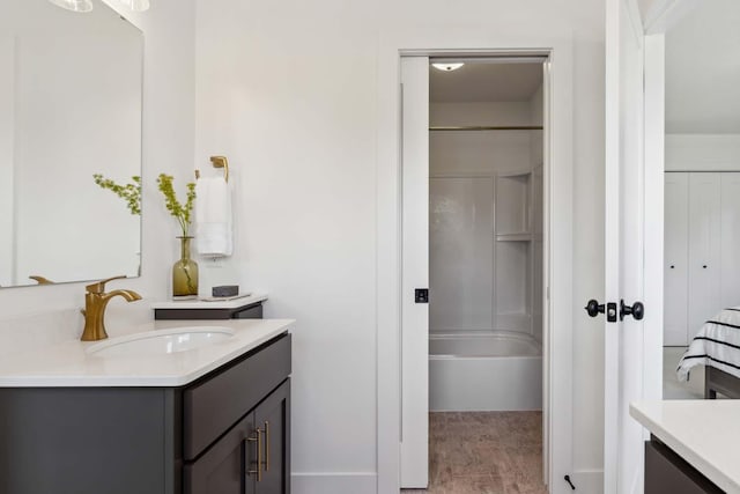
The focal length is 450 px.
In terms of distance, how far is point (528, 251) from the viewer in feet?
13.8

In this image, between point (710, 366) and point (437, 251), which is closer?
point (710, 366)

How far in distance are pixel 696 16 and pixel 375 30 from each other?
154 centimetres

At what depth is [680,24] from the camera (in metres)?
2.16

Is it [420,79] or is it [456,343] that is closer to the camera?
[420,79]

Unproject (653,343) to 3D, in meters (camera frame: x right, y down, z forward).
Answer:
(1.12, 0.38, 1.79)

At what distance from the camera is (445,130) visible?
13.5 ft

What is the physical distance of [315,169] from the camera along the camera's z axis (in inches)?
86.7

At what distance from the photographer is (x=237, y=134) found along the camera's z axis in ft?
7.27

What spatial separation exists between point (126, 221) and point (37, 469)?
3.15 ft

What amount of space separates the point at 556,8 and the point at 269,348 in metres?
2.02

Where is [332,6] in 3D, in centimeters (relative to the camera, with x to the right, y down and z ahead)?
(-18, -117, 220)

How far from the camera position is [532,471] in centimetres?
243

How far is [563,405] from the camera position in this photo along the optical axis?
2141 mm

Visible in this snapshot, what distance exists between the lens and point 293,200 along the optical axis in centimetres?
221

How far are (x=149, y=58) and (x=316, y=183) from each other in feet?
2.84

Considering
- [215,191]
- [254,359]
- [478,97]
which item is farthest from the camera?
[478,97]

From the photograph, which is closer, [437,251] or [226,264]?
[226,264]

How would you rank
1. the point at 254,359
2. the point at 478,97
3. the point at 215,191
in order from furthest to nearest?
the point at 478,97 → the point at 215,191 → the point at 254,359

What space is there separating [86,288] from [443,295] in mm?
3292

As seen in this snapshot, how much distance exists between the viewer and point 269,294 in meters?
2.21

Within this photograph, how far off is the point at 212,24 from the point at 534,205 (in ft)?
9.60

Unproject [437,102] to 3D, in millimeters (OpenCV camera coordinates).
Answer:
(627, -1339, 4180)
